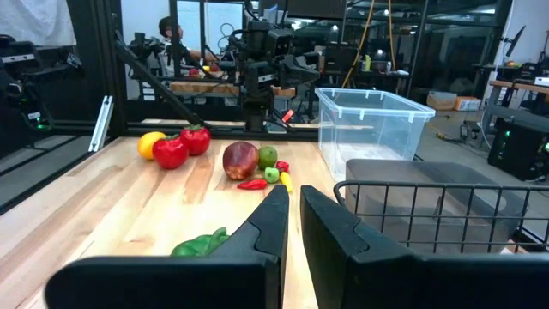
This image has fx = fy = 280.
In this wrist-cam shot, is the tub at <370, 124> right of the fingers? (Y/N)
Answer:
Y
How much further along its pointing direction must the tool tip go to reach the level of the tub at <370, 124>? Use cm. Tell me briefly.
Answer:
The tub at <370, 124> is 37.8 centimetres ahead.
